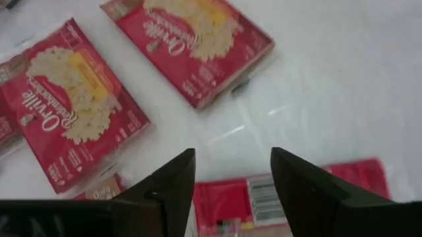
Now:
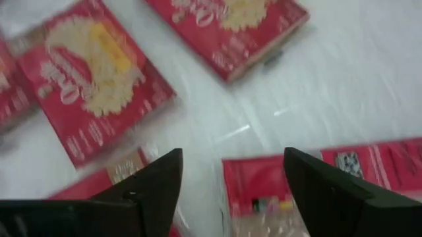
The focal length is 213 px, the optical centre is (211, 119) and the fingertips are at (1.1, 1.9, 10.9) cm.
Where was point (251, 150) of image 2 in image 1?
[216, 174]
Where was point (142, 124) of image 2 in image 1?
[118, 151]
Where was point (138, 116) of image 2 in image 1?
[115, 143]
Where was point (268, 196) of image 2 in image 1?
[231, 218]
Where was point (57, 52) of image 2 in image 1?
[37, 82]
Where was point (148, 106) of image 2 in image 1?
[123, 134]
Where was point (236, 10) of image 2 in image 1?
[205, 39]
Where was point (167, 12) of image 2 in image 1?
[142, 42]
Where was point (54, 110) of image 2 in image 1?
[36, 138]
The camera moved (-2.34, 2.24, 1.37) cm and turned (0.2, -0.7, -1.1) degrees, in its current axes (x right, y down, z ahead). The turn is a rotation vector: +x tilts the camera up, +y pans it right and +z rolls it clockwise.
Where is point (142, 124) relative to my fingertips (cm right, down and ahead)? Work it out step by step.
Match in image 1: (118, 151)
Lens distortion: small
Without the rotation = (118, 151) rotated by (-0.2, 0.7, 1.1) degrees = (120, 150)
Disparity in y = 150 - 124 = 26 px
Pixels from centre = 150 - 119 = 31 px
Depth = (focal length * move down - pixels from centre * move ahead) / disparity = (213 * 2.24 - 31 * 1.37) / 26 = (477.12 - 42.47) / 26 = 434.65 / 26 = 16.7 cm
Right of the camera = (x - centre x) * depth / focal length = (142 - 211) * 16.7 / 213 = -5.4 cm
Down from the camera = (y - centre y) * depth / focal length = (124 - 119) * 16.7 / 213 = 0.4 cm
Offset = (right, down, depth) - fingertips = (-5.4, 0.4, 16.7) - (1.1, 1.9, 10.9) = (-6.5, -1.5, 5.8) cm
Between the fingers? no
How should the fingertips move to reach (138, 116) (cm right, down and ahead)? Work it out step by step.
Match in image 1: (115, 143)
Lens distortion: small
Without the rotation = (115, 143) rotated by (-0.2, 0.7, 1.1) degrees = (118, 142)
Disparity in y = 142 - 116 = 26 px
Pixels from centre = 142 - 119 = 23 px
Depth = (focal length * move down - pixels from centre * move ahead) / disparity = (213 * 2.24 - 23 * 1.37) / 26 = (477.12 - 31.51) / 26 = 445.61 / 26 = 17.1 cm
Right of the camera = (x - centre x) * depth / focal length = (138 - 211) * 17.1 / 213 = -5.9 cm
Down from the camera = (y - centre y) * depth / focal length = (116 - 119) * 17.1 / 213 = -0.2 cm
Offset = (right, down, depth) - fingertips = (-5.9, -0.2, 17.1) - (1.1, 1.9, 10.9) = (-7.0, -2.1, 6.2) cm
Between the fingers? no
